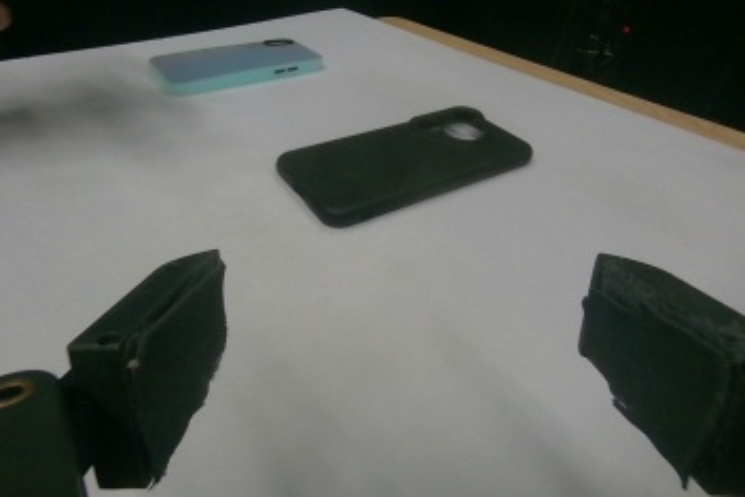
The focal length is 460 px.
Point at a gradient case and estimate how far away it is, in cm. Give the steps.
Position in the image: (231, 64)
Opposite edges: (159, 77), (316, 54)
Size in the image = √((316 - 159)² + (77 - 54)²) = 159 px
True size ≈ 14.3 cm
Distance = focal length · true size / size in the image = 460 · 14.3 / 159 = 41.4 cm
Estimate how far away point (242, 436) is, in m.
0.162
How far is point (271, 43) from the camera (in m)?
0.458
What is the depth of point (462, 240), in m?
0.251
